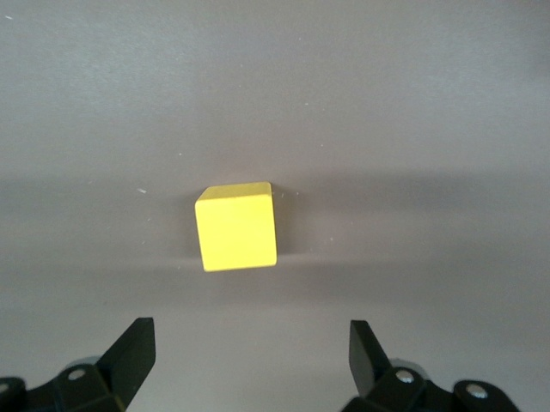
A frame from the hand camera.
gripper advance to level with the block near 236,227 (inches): 2.3
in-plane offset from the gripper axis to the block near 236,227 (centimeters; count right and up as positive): -1.5, 4.0
